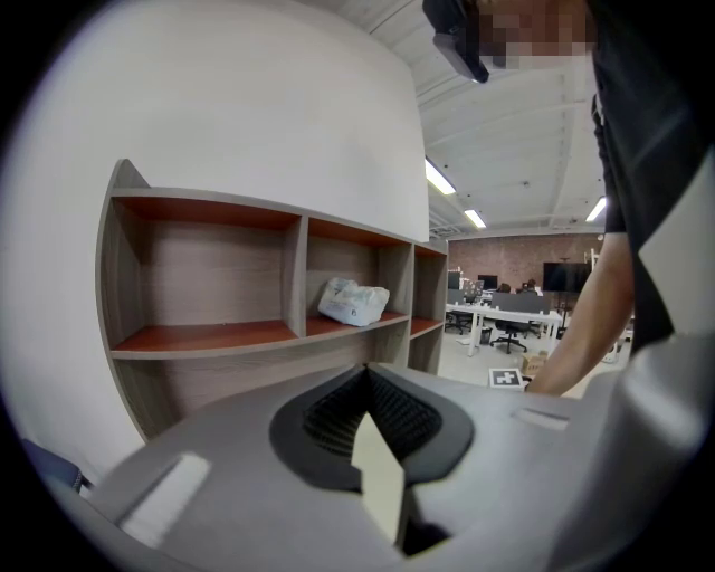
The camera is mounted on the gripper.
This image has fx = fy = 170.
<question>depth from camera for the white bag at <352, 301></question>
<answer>35.7 cm</answer>
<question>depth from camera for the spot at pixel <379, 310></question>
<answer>36.8 cm</answer>
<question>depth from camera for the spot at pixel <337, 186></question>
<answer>42.4 cm</answer>
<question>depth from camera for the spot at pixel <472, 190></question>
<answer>258.0 cm</answer>
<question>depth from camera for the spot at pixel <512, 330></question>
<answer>230.3 cm</answer>
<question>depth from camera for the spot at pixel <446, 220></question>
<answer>406.7 cm</answer>
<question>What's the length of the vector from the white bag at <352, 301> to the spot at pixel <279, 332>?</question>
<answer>15.8 cm</answer>
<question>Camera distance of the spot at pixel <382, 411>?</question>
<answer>8.7 cm</answer>
